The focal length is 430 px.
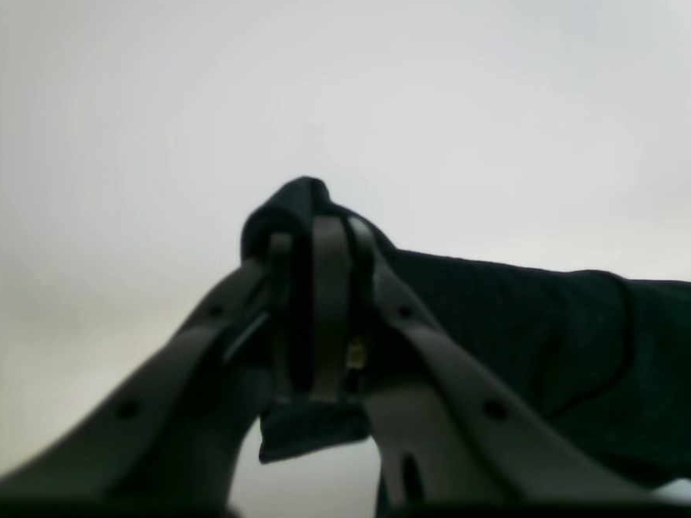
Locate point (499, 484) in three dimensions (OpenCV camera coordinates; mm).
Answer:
(19, 28, 53)

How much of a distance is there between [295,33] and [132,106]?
0.173 metres

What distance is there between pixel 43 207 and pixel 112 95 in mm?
144

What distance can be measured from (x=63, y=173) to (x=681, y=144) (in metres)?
0.664

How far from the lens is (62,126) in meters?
0.401

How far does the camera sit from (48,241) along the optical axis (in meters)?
0.446

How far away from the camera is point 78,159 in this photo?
1.369 feet

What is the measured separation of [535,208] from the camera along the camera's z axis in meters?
0.504

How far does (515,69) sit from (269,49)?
248mm

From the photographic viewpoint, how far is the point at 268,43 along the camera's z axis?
1.325 ft

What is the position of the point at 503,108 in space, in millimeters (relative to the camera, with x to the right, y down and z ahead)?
(164, -156, 460)

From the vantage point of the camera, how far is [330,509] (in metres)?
0.526

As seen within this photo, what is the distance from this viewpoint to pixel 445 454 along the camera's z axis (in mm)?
65

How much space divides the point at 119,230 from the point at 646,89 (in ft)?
1.929

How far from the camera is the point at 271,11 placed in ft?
1.289

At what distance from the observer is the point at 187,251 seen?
48.2 cm

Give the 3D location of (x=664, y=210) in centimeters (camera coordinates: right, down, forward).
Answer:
(37.2, -5.6, 52.2)

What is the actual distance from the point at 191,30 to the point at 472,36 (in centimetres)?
26.8
